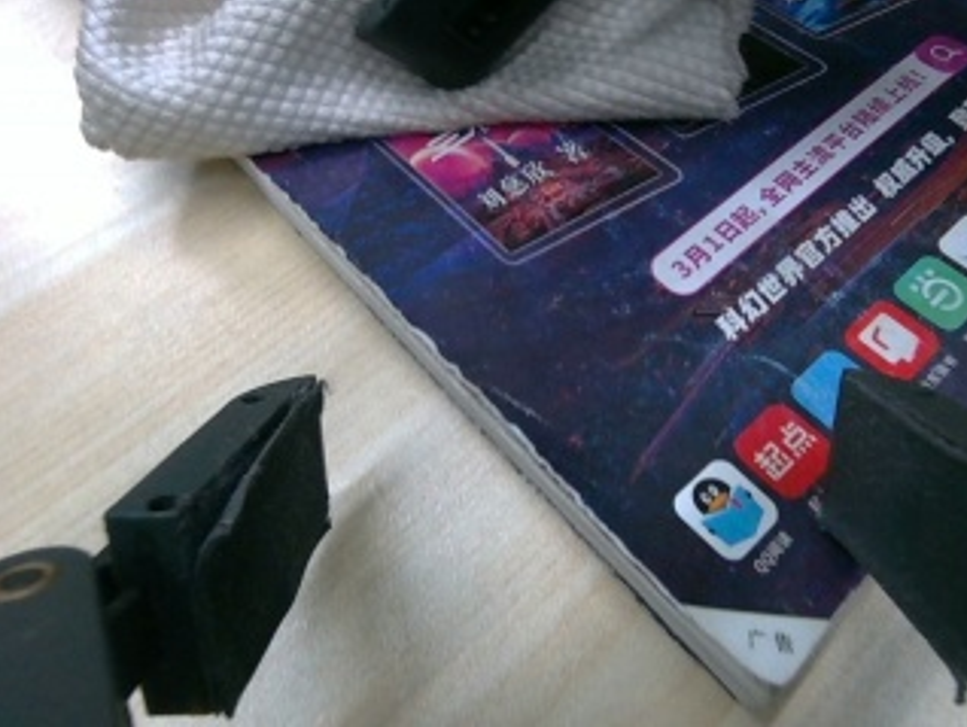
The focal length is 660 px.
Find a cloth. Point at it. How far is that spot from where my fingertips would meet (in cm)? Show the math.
Where the fingertips would meet: pixel (579, 406), depth ≈ 11.4 cm
Cloth: pixel (339, 71), depth ≈ 13.0 cm
Forward = object depth − fingertip depth = 13.0 − 11.4 = 1.6 cm
Right of the fingertips ≈ -4.6 cm
Down from the fingertips ≈ -6.5 cm
Straight-line distance = √(forward² + right² + down²) = √(1.6² + (-4.6)² + (-6.5)²) = 8.1 cm
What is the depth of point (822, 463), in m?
0.100
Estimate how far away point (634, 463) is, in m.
0.101
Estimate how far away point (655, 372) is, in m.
0.109
